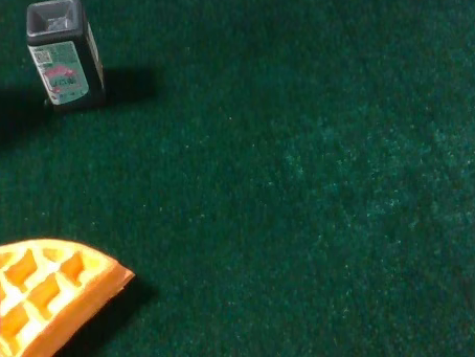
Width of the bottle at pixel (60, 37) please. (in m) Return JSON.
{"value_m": 0.048}
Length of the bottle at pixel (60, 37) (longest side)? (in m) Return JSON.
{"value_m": 0.089}
